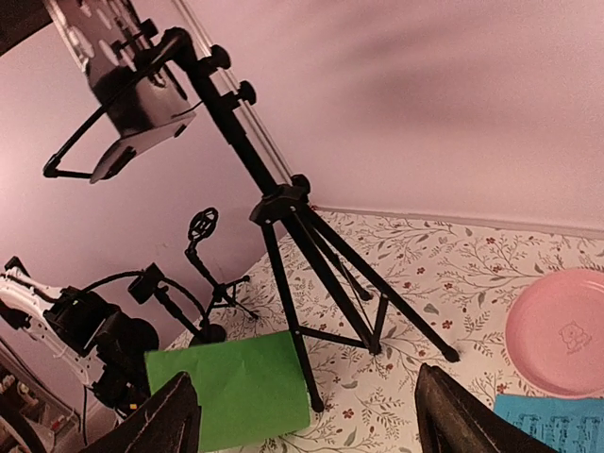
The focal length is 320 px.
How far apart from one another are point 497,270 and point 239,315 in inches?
22.81

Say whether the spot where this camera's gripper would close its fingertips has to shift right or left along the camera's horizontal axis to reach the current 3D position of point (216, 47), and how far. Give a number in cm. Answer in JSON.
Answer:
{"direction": "left", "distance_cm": 8.5}

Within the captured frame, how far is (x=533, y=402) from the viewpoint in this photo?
0.274 meters

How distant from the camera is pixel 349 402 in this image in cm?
42.3

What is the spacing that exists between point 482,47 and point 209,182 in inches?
30.35

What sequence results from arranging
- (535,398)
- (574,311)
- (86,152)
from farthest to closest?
(86,152), (574,311), (535,398)

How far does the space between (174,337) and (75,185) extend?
51.8 centimetres

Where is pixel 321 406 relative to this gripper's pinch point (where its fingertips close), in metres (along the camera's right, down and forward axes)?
(0.026, 0.219, 0.335)

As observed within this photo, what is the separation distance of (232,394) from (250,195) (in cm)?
70.4

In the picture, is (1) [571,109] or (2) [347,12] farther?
(2) [347,12]

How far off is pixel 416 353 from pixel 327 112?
1.814 ft

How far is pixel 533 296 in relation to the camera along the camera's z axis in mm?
372

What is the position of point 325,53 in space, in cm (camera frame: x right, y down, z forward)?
(4.5, -35.7, 60.5)

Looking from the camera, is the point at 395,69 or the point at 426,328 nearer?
the point at 426,328

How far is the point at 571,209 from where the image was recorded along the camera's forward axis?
0.421 m

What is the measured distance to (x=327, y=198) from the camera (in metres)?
0.974

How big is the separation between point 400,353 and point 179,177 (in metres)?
0.721

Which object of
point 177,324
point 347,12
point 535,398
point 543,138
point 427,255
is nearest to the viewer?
point 535,398

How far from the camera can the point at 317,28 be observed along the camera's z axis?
0.571m

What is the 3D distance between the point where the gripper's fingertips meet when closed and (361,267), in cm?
26.4

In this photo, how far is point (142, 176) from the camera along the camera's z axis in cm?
79.5

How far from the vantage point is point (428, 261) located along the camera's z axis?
0.576m

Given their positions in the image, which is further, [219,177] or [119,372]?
[219,177]

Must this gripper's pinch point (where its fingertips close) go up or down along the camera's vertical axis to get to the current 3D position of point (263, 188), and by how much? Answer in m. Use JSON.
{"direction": "up", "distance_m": 0.091}

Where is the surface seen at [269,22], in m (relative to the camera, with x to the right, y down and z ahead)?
(-0.078, -0.467, 0.639)

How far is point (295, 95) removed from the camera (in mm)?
761

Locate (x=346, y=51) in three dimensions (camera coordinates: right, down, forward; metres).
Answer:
(0.085, -0.340, 0.565)
